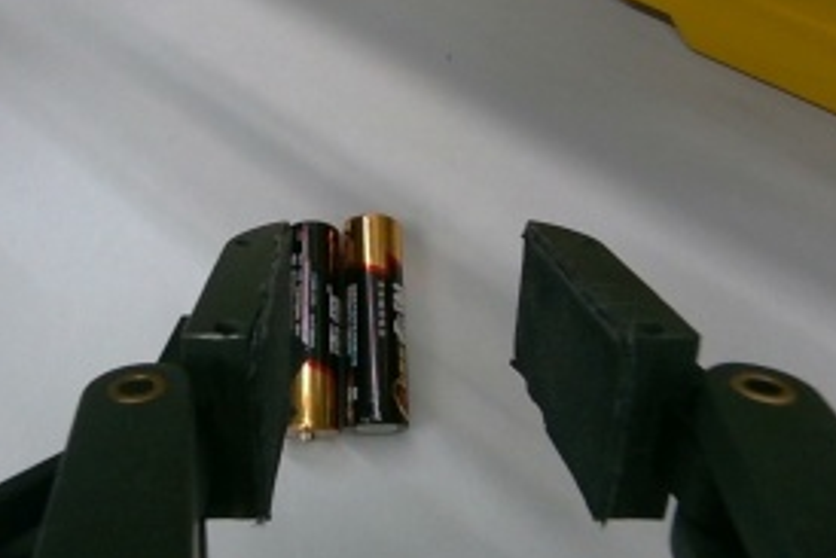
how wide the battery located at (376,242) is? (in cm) roughly 1.3 centimeters
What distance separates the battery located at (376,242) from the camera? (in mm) Maybe 159 millimeters.
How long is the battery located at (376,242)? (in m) About 0.051 meters, I think.
